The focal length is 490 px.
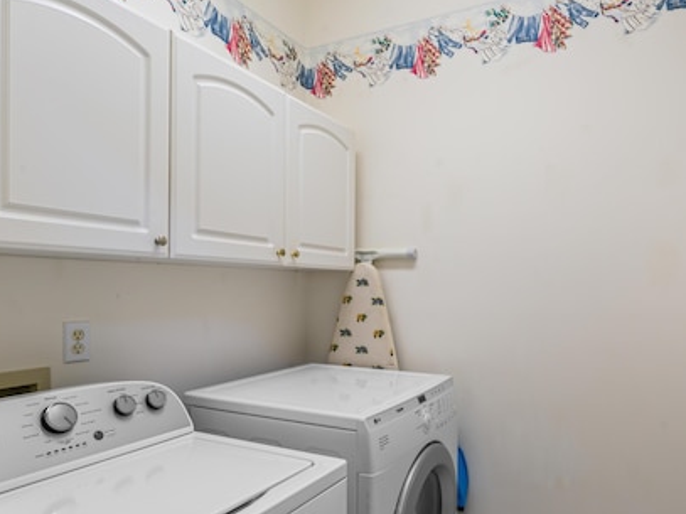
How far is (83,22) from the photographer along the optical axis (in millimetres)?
1273

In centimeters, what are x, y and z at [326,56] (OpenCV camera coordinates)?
(-6, -95, 247)

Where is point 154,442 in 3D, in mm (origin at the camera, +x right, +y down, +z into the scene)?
(-507, 514, 1406)

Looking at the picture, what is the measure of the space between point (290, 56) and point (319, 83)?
0.17 m

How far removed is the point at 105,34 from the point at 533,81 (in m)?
1.43

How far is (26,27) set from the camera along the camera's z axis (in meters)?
1.17

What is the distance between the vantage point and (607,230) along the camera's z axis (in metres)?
1.71

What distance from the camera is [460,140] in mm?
2051

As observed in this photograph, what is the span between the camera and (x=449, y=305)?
6.65ft

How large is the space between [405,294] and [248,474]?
3.87ft

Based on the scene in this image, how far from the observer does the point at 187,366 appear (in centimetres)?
185

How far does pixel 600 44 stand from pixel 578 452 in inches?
59.9

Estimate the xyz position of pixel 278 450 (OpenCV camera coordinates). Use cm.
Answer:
(-16, 50, 127)

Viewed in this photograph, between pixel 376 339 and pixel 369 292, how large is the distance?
0.21 m

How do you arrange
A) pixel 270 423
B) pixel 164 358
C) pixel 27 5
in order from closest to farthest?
1. pixel 27 5
2. pixel 270 423
3. pixel 164 358

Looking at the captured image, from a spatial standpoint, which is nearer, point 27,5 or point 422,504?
point 27,5

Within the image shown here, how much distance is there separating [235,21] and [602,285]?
1.77 m

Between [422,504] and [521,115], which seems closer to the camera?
[422,504]

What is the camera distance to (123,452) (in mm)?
1331

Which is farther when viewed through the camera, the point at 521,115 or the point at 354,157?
the point at 354,157

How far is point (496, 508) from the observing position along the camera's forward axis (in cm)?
186

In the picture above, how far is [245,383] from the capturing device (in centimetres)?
185

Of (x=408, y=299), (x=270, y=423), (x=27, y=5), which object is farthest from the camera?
(x=408, y=299)
